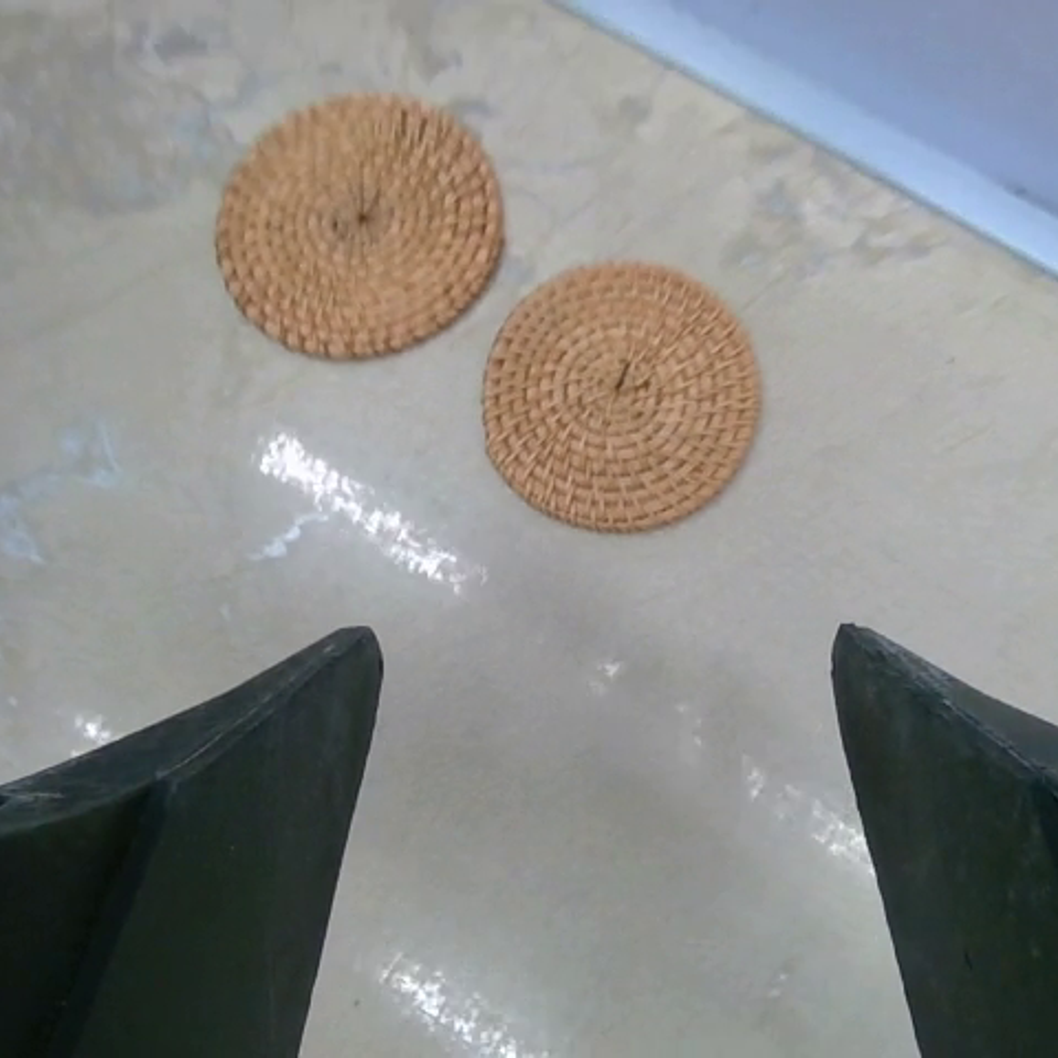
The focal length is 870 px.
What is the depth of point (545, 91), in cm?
33.4
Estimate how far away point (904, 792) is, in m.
0.116
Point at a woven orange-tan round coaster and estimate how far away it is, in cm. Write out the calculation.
Pixel: (362, 208)
Edges: (217, 227), (501, 227)
Size in pixels = 501 - 217 = 284 px
Real size: about 10.7 cm
Distance from the camera = focal length * real size / size in pixels = 870 * 10.7 / 284 = 32.8 cm
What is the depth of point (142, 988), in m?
0.076
